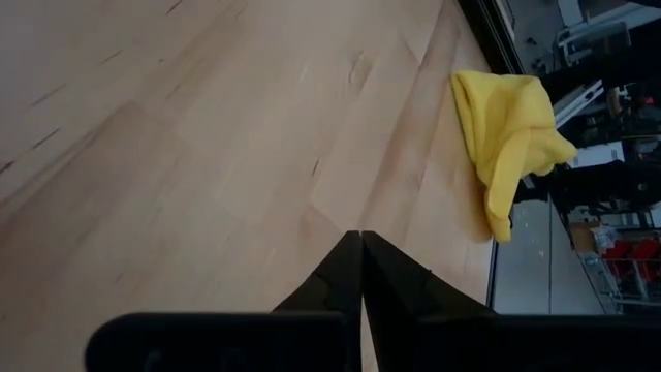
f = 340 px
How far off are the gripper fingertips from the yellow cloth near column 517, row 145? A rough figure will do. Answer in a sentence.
I estimate 290 mm.
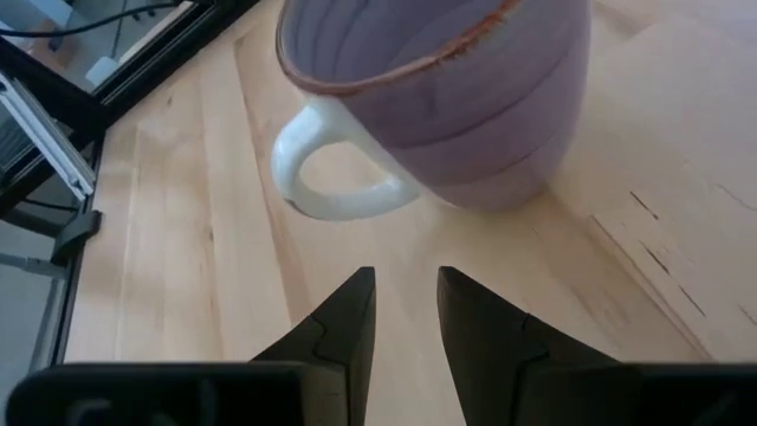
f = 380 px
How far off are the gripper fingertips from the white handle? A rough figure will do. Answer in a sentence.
I estimate 53 mm.
